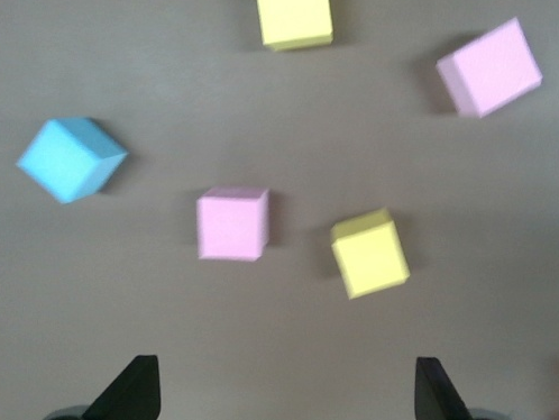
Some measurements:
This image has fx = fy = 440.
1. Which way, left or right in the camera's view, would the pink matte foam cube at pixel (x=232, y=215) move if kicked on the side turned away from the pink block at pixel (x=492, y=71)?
right
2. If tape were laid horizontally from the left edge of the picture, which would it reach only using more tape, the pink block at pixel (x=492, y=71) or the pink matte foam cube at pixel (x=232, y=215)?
the pink block
